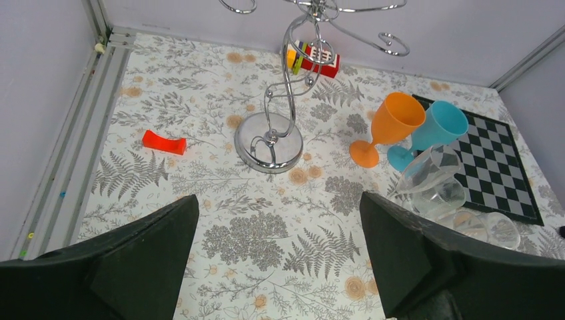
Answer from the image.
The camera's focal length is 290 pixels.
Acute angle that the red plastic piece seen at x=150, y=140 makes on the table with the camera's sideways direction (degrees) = 6
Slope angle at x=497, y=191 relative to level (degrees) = 1
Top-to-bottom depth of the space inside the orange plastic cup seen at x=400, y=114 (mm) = 164
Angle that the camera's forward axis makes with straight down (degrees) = 33
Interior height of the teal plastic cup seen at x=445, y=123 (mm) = 159
